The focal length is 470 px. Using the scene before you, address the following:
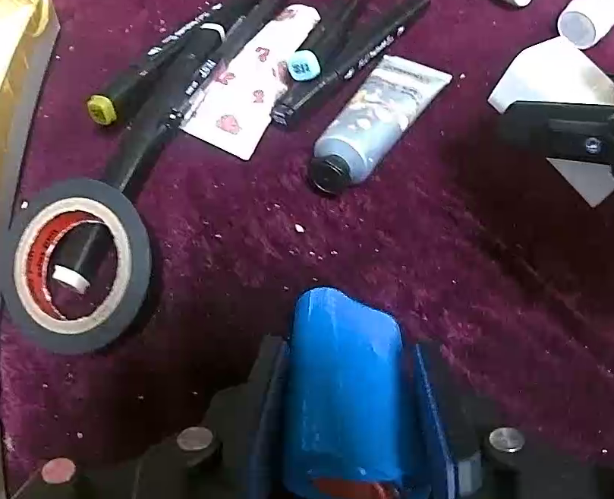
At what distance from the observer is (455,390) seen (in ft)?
0.312

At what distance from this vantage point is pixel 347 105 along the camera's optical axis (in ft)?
0.653

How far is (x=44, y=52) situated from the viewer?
0.219m

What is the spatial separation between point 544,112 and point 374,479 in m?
0.125

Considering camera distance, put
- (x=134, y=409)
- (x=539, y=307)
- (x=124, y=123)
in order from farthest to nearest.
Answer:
(x=124, y=123) > (x=539, y=307) > (x=134, y=409)

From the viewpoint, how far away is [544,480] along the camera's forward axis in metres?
0.064

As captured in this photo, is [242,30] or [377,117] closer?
[377,117]

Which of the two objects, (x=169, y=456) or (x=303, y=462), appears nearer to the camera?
(x=169, y=456)

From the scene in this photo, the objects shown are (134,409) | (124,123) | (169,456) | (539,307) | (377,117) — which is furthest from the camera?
(124,123)

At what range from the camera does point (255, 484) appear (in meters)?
0.076

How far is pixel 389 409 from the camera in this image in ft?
0.349

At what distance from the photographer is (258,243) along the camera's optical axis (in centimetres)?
17.7

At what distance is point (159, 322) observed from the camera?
0.159 m

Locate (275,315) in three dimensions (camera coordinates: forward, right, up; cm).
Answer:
(16.2, -1.1, -2.3)

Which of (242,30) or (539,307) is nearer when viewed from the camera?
(539,307)

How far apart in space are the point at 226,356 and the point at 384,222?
0.263ft

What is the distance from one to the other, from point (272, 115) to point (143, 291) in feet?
0.326

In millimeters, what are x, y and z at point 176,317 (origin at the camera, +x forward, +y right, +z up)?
(160, -46, -24)

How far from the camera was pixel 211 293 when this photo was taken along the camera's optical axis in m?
0.165

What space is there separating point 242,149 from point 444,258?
9.7 centimetres

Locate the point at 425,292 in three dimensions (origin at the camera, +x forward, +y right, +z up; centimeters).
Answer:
(16.8, 4.3, -1.6)

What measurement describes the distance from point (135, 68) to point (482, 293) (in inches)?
7.13

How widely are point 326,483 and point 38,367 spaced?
0.371ft
